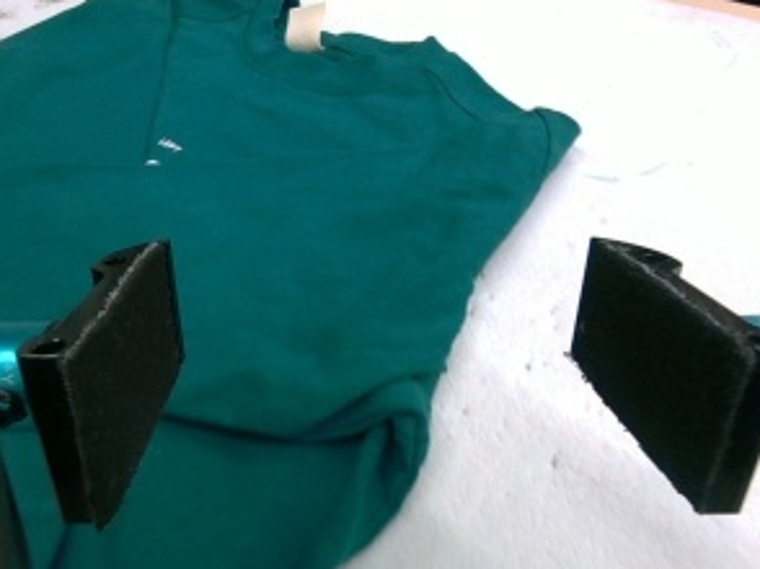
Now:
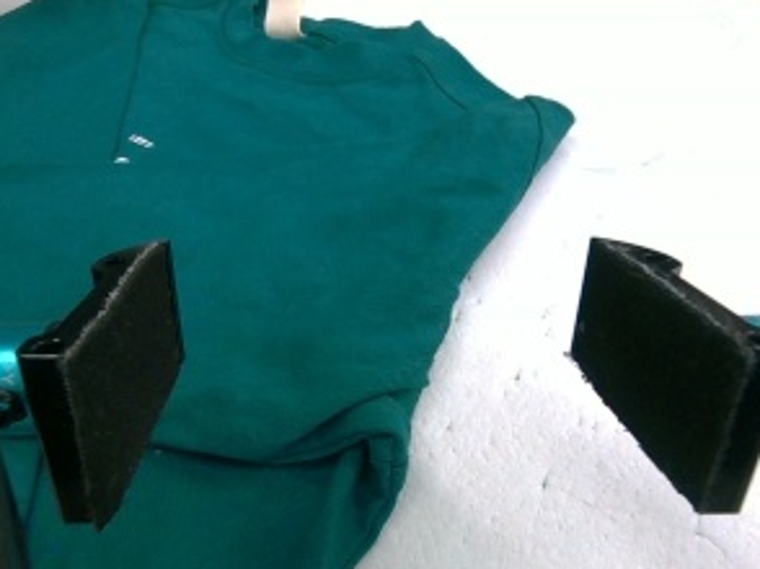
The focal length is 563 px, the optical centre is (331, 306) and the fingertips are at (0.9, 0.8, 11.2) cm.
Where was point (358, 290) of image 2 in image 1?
[379, 285]
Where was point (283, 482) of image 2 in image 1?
[313, 457]
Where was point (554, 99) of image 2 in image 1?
[562, 112]
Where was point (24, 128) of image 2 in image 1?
[59, 131]
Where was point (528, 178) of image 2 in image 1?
[538, 183]
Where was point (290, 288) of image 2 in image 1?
[316, 282]
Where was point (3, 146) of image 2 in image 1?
[40, 147]
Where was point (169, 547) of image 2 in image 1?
[208, 514]
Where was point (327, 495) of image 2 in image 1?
[354, 468]
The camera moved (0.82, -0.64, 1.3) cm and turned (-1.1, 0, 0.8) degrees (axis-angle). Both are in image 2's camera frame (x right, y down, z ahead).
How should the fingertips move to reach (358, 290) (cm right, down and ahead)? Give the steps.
Same point in image 1: (379, 285)
Lens distortion: small
Without the rotation = (379, 285) rotated by (1.1, 0, -0.8) degrees = (379, 273)
Parallax in x = 379 - 358 = 21 px
Pixels from centre = 379 - 331 = 48 px
Depth = (focal length · move right - pixels from centre · move ahead) / parallax = (563 · 0.82 - 48 · 1.3) / 21 = (461.66 - 62.4) / 21 = 399.26 / 21 = 19.0 cm
Right of the camera = (x - centre x) · depth / focal length = (358 - 331) · 19.0 / 563 = 0.9 cm
Down from the camera = (y - centre y) · depth / focal length = (290 - 306) · 19.0 / 563 = -0.5 cm
Offset = (right, down, depth) - fingertips = (0.9, -0.5, 19.0) - (0.9, 0.8, 11.2) = (0.0, -1.3, 7.8) cm
Between the fingers? no
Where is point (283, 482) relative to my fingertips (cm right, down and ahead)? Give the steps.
Same point in image 1: (313, 457)
Lens distortion: small
Without the rotation = (313, 457) rotated by (1.1, 0, -0.8) degrees = (315, 446)
Parallax in y = 446 - 482 = -36 px
Pixels from centre = 446 - 306 = 140 px
Depth = (focal length · move down - pixels from centre · move ahead) / parallax = (563 · (-0.64) - 140 · 1.3) / (-36) = (-360.32 - 182) / (-36) = -542.32 / (-36) = 15.1 cm
Right of the camera = (x - centre x) · depth / focal length = (283 - 331) · 15.1 / 563 = -1.3 cm
Down from the camera = (y - centre y) · depth / focal length = (482 - 306) · 15.1 / 563 = 4.7 cm
Offset = (right, down, depth) - fingertips = (-1.3, 4.7, 15.1) - (0.9, 0.8, 11.2) = (-2.2, 3.9, 3.9) cm
Between the fingers? no
